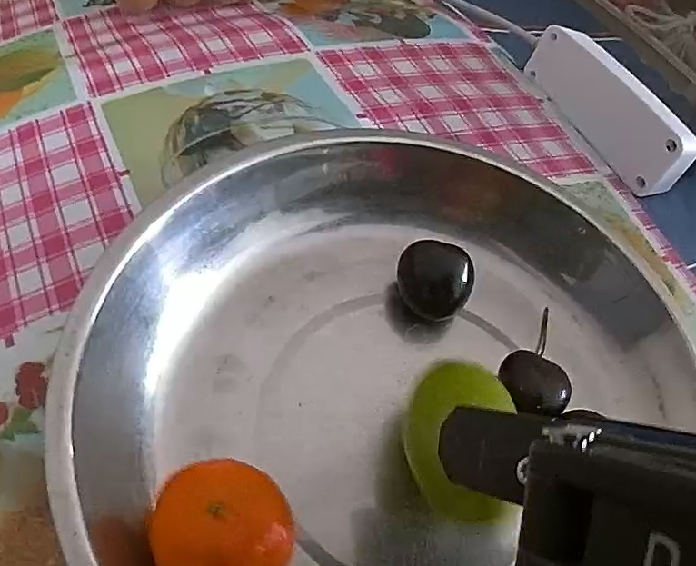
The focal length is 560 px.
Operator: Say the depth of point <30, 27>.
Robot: Approx. 31.3 cm.
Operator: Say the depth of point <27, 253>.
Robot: Approx. 20.2 cm.
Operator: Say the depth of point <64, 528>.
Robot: Approx. 11.7 cm.
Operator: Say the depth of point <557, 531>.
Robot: Approx. 5.3 cm.
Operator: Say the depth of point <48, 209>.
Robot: Approx. 21.6 cm.
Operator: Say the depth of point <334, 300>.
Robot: Approx. 21.1 cm.
